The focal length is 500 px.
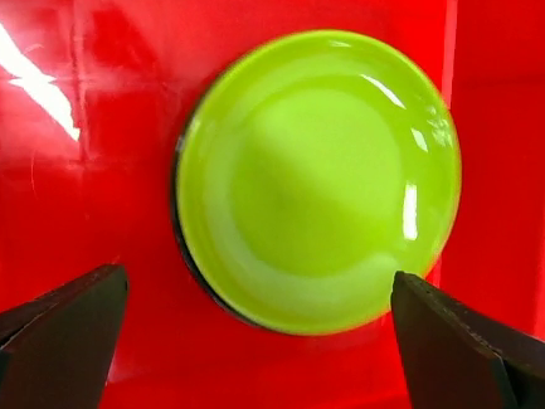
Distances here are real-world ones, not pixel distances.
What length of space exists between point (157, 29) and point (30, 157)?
0.09 metres

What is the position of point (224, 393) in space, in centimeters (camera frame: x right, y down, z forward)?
(-2.8, 11.0, 28.3)

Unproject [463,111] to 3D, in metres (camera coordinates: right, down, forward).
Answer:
(0.110, -0.053, 0.284)

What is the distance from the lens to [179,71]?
248 millimetres

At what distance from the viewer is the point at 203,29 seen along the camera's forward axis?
249 mm

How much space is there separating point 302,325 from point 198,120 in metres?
0.12

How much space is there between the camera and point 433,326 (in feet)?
0.35

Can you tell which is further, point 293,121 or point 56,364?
point 293,121

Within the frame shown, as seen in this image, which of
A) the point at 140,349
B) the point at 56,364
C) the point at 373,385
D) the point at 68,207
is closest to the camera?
the point at 56,364

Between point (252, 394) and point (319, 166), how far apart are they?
14.2 centimetres

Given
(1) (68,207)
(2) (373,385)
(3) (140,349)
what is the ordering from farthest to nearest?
(2) (373,385) → (3) (140,349) → (1) (68,207)

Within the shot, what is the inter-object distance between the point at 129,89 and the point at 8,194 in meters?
0.07

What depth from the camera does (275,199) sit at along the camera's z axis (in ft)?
0.81

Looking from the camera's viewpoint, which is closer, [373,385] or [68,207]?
[68,207]

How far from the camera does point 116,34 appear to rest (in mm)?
237

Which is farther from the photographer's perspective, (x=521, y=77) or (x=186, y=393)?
(x=186, y=393)

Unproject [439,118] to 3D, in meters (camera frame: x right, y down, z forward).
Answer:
(0.088, -0.045, 0.261)

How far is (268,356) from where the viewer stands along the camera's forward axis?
0.948 feet

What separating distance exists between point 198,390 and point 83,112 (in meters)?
0.16

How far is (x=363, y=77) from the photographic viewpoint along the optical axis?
0.814ft

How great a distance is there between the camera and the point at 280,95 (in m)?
0.24

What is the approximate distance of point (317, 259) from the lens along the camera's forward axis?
25.8 cm

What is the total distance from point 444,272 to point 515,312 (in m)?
0.05
